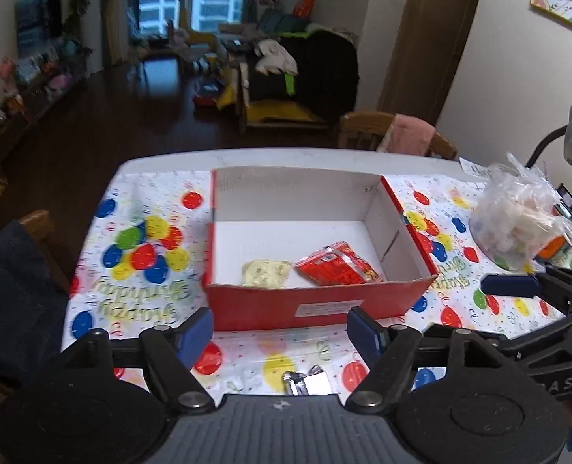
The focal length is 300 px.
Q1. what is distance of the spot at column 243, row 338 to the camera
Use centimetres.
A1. 35.8 centimetres

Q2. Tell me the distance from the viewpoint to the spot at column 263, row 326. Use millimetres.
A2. 359 millimetres

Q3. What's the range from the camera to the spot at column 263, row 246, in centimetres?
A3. 47.4 centimetres

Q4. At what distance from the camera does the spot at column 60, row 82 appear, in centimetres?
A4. 235.9 centimetres

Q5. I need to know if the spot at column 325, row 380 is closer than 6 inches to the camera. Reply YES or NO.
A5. NO

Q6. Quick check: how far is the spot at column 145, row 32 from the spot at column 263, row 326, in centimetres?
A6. 505.3 centimetres

